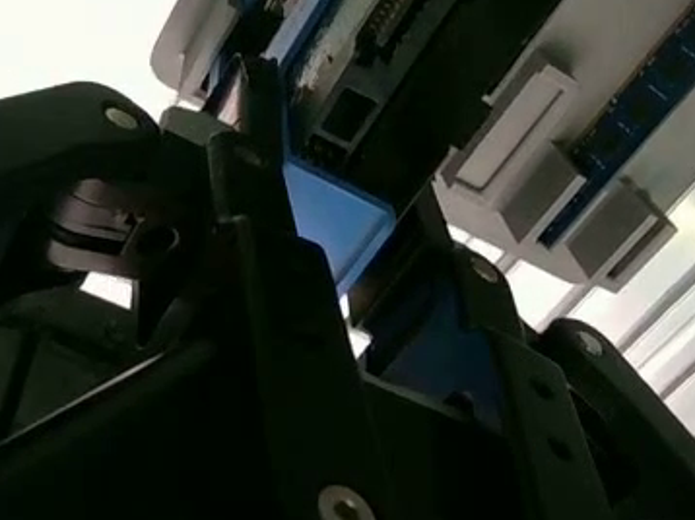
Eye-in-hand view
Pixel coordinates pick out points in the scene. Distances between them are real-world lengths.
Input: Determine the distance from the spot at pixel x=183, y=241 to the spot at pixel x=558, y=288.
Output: 27.1 cm
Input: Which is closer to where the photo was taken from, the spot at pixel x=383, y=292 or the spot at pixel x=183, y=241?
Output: the spot at pixel x=183, y=241
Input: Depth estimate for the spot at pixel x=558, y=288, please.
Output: 35.5 cm
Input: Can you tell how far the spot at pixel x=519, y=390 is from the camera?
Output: 9.6 cm
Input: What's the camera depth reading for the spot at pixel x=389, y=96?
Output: 11.9 cm
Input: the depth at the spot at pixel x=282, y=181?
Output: 11.3 cm
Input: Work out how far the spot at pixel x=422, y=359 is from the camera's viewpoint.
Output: 12.0 cm
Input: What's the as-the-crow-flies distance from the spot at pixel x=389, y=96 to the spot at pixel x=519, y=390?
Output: 4.9 cm
